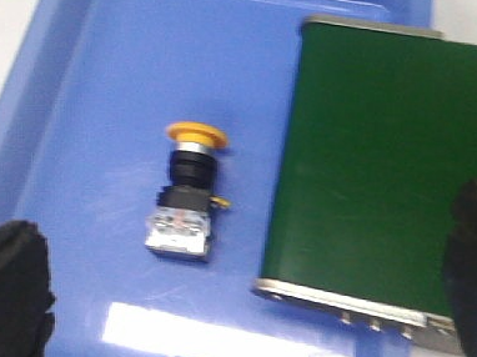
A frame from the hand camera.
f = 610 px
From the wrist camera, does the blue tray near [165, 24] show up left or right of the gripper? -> left
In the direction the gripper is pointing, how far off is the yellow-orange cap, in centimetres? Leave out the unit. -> 24
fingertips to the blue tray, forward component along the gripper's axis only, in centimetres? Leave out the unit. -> 33
